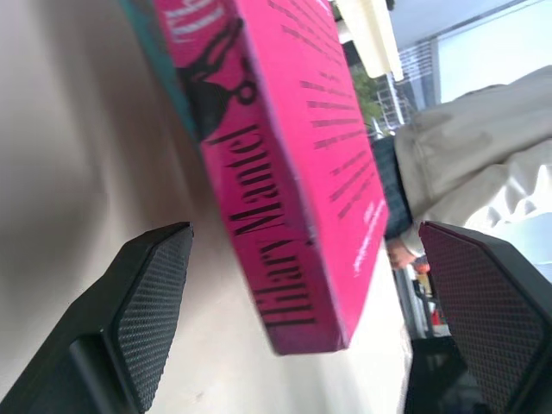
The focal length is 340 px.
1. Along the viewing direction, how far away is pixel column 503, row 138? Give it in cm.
82.4 centimeters.
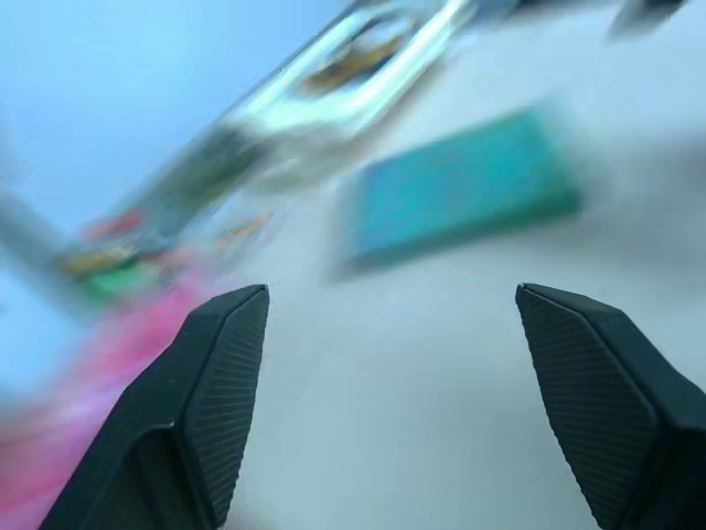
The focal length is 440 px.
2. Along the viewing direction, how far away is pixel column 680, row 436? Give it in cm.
5.7 centimeters.
